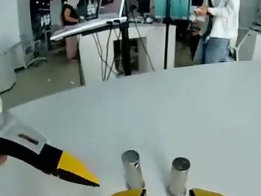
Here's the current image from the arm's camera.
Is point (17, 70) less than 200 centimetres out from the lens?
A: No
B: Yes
A

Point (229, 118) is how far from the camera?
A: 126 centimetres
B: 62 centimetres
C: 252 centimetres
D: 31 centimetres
D

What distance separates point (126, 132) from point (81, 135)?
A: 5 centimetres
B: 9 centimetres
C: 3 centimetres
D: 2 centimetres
B

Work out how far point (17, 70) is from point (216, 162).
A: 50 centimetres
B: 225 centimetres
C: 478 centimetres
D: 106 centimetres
C

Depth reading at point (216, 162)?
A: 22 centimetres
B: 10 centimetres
A

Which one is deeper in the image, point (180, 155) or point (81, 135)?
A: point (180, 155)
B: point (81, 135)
B

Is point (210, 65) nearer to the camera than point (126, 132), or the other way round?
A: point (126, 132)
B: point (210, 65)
A

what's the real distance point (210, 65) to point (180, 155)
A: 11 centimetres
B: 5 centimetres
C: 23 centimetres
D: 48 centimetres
D

